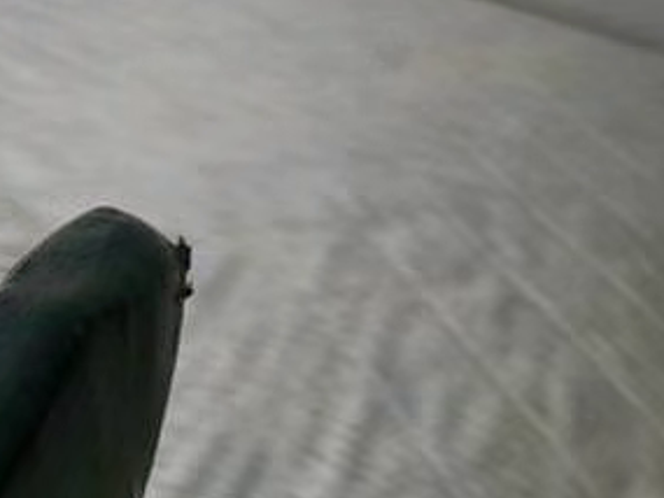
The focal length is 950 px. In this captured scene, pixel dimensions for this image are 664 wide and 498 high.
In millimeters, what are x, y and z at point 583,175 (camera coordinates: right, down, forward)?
(266, -77, 984)

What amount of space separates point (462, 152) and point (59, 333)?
923 millimetres

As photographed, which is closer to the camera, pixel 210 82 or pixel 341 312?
pixel 341 312

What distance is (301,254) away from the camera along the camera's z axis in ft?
2.604

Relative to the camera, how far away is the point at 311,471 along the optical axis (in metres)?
0.612

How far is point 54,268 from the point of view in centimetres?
8.3

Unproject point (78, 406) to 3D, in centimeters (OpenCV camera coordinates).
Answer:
(-1.9, 1.2, 7.3)

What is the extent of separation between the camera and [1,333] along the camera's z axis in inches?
2.85

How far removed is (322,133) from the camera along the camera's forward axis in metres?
0.960

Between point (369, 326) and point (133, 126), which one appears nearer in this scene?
point (369, 326)

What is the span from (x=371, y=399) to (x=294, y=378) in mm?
56

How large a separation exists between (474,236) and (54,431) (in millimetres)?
804

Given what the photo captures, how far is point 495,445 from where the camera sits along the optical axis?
0.655 m

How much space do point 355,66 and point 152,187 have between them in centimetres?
35.4

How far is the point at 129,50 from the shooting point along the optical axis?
1039mm

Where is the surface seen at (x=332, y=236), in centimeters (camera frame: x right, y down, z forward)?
(0.0, -1.1, 82.2)

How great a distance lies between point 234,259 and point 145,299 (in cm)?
68.7

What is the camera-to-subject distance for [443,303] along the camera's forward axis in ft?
2.535

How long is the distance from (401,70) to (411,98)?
0.072 metres

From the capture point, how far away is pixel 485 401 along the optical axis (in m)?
0.688
